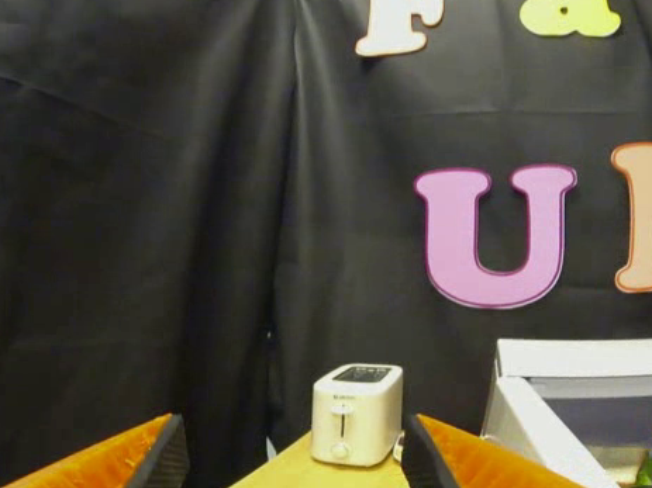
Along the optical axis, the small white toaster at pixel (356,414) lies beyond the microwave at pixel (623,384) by 10 inches.
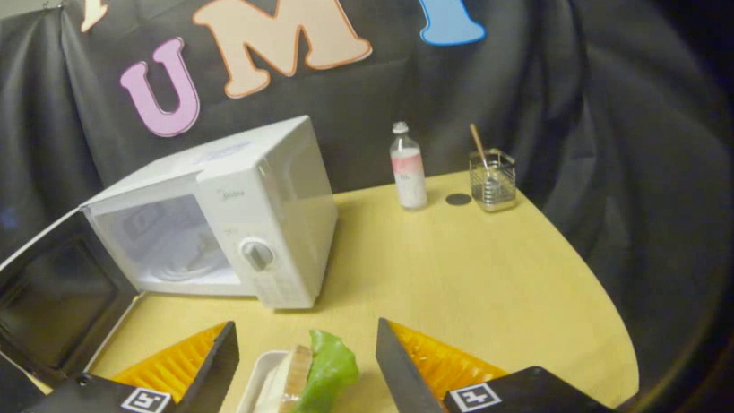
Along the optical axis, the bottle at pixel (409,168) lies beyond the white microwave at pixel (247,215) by 9 inches.
